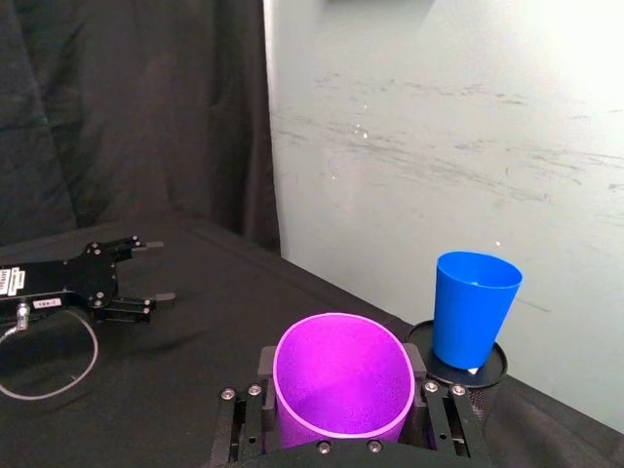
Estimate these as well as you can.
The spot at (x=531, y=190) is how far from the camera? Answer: Looks like 61.1 centimeters.
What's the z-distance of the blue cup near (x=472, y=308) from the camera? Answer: It's about 28.0 centimeters away.
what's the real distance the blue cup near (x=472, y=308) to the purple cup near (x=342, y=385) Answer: approx 15.3 centimeters
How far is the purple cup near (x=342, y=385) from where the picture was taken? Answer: Around 16.8 centimeters.
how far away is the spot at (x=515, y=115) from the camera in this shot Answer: It's 60.0 centimeters away.
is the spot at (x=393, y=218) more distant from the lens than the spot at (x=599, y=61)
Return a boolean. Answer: true
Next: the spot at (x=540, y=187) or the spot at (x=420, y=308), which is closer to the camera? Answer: That would be the spot at (x=540, y=187).
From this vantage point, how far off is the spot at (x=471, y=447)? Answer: The spot at (x=471, y=447) sits about 11.7 centimeters away.
